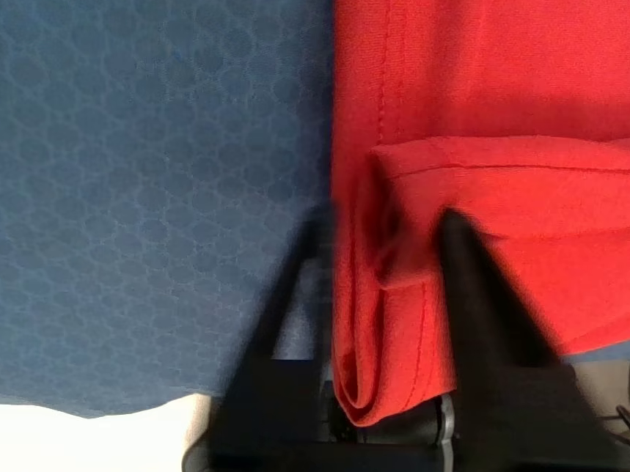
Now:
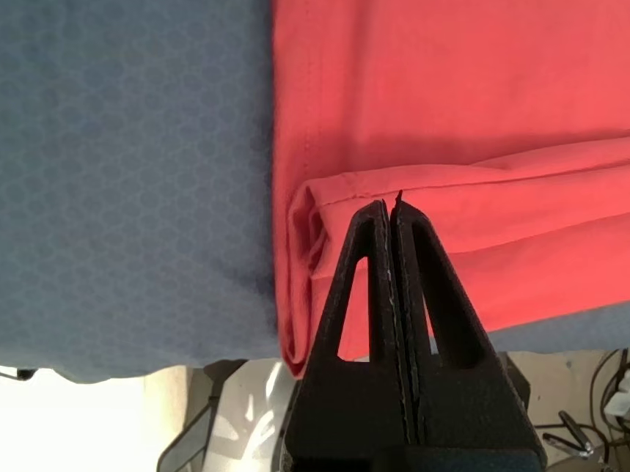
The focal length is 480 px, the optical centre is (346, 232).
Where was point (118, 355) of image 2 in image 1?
[123, 395]
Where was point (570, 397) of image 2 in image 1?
[607, 377]
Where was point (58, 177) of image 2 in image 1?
[15, 168]
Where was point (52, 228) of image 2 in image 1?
[15, 242]
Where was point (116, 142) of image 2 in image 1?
[99, 113]
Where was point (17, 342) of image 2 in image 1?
out of view
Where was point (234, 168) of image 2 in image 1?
[273, 148]
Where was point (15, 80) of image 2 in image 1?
out of view
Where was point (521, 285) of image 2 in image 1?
out of view
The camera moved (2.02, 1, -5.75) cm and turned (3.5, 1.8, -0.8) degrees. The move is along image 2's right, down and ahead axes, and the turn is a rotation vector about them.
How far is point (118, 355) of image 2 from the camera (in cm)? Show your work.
Match in image 1: (123, 395)
Lens distortion: small
With the camera's turn undone = (123, 395) rotated by (-3.5, -1.8, 0.8) degrees = (96, 428)
Parallax in y = 428 - 355 = 73 px
Pixels from centre = 428 - 232 = 196 px
Depth = (focal length × move down - pixels from centre × move ahead) / parallax = (480 × 1 - 196 × (-5.75)) / 73 = (480 - (-1127)) / 73 = 1607 / 73 = 22.0 cm
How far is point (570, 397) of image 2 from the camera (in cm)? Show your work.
Match in image 1: (607, 377)
Lens distortion: small
With the camera's turn undone = (607, 377) rotated by (-3.5, -1.8, 0.8) degrees = (591, 411)
Parallax in x = 591 - 570 = 21 px
Pixels from centre = 591 - 346 = 245 px
Depth = (focal length × move right - pixels from centre × move ahead) / parallax = (480 × 2.02 - 245 × (-5.75)) / 21 = (969.6 - (-1408.75)) / 21 = 2378.35 / 21 = 113.3 cm
